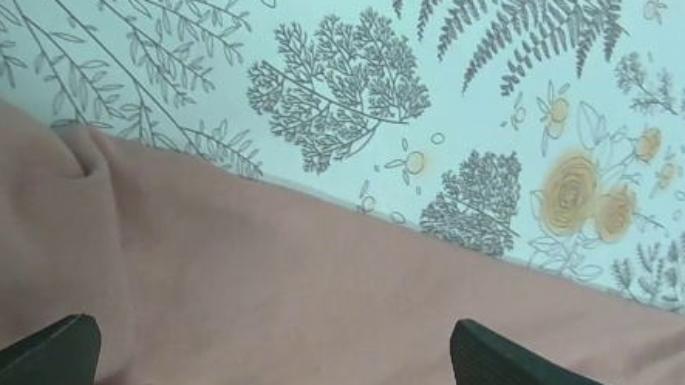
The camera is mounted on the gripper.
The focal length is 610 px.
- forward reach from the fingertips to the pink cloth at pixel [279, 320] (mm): 47
